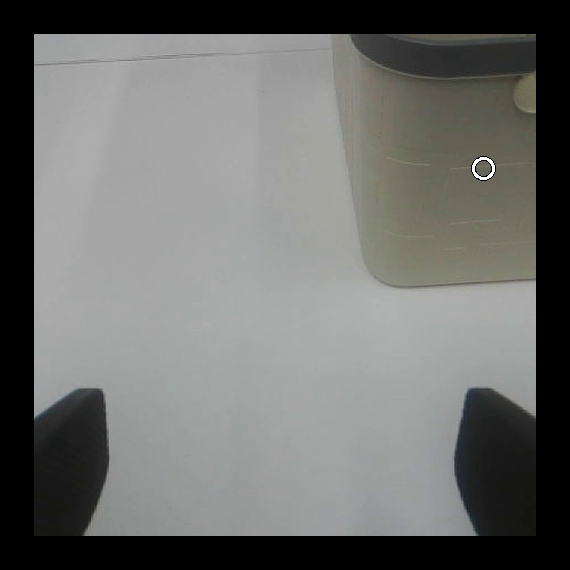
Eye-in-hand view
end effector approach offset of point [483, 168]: 8.9 in
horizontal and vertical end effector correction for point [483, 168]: right by 4.8 in, then up by 0.7 in
